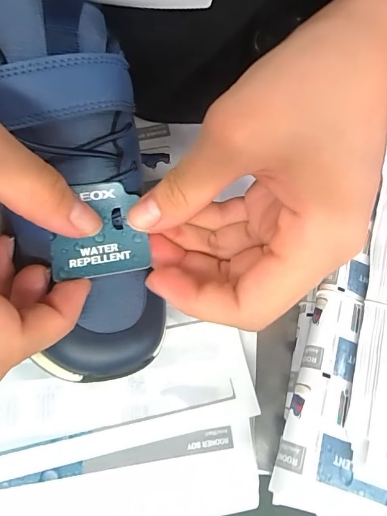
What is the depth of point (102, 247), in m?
0.153
